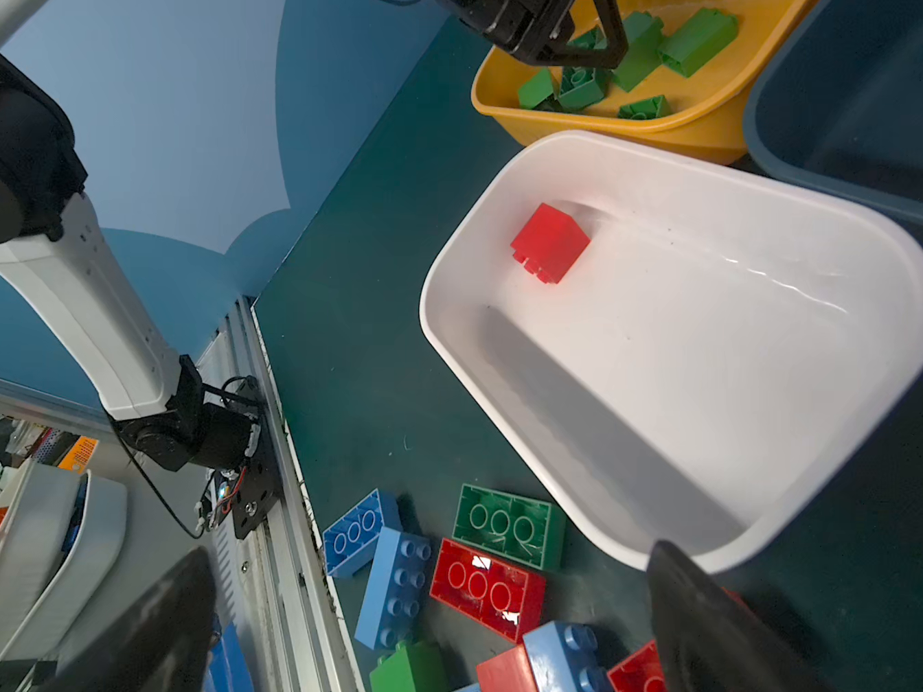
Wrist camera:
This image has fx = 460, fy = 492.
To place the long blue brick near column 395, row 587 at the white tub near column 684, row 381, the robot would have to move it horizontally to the right in the image.
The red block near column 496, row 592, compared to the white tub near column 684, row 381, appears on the left side in the image.
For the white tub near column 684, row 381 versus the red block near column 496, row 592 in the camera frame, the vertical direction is up.
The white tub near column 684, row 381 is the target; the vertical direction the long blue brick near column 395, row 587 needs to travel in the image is up.
